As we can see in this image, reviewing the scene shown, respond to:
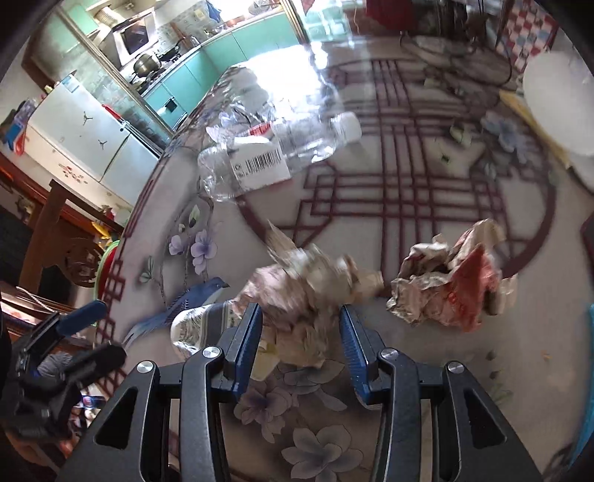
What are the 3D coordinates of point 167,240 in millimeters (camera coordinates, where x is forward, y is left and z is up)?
(276, 176, 14)

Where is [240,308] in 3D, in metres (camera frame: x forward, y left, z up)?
(0.143, 0.037, -0.038)

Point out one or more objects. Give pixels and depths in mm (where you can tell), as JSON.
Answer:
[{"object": "red-and-white crumpled wrapper", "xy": [453, 289], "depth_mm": 113}, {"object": "crushed clear plastic bottle", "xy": [274, 156]}, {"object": "crumpled brownish paper wad", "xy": [308, 293], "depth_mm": 119}]

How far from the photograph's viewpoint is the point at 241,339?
0.088m

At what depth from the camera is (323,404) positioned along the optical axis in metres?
0.144

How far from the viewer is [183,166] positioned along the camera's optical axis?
342 mm

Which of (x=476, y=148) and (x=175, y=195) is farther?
(x=175, y=195)

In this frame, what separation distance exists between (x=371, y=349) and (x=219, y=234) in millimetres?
209

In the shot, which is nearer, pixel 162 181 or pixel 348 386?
pixel 348 386

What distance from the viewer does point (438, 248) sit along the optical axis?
12.5cm

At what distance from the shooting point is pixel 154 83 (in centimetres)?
132.4

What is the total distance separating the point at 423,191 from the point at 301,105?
231 mm

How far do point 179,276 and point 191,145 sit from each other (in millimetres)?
264

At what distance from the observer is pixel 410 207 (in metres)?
0.184

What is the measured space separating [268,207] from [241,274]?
0.246 feet

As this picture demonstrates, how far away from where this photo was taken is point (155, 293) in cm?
24.8

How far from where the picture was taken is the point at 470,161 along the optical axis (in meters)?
0.177
